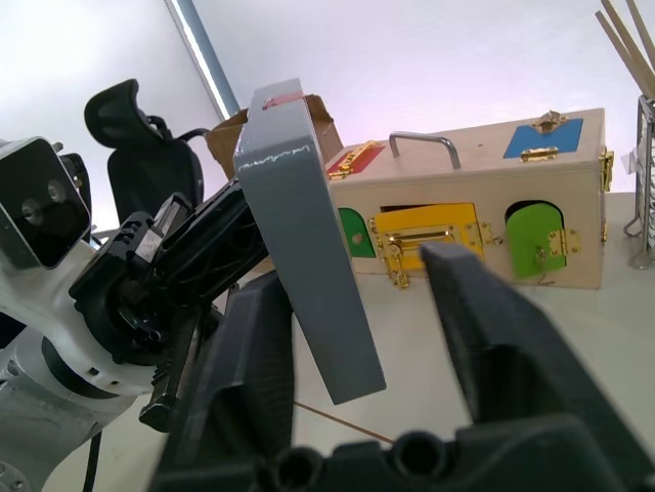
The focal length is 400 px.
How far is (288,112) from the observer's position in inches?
3.92

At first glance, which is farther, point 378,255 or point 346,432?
point 378,255

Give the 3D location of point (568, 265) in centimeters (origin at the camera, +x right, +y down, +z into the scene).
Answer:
(22.8, 2.0, 37.7)

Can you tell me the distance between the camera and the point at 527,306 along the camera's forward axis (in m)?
0.076

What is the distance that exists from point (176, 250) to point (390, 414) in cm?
24.9

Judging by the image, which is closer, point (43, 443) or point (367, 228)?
point (43, 443)

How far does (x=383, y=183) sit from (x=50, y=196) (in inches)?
12.57

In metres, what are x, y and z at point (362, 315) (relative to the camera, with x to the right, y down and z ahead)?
(0.008, 0.017, 0.097)

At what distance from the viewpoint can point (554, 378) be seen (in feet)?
0.216

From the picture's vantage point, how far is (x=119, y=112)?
2.622 feet

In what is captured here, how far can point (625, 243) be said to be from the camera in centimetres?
43.6

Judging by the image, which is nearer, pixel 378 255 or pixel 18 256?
pixel 18 256

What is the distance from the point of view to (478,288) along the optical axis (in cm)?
7.8

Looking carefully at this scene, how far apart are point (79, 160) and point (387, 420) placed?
10.95 inches

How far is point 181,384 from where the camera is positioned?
0.408 ft

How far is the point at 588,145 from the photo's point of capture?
336 mm

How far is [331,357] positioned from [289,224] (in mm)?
38

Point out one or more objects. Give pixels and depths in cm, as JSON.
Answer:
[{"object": "lid", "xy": [307, 297], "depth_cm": 9.2}]
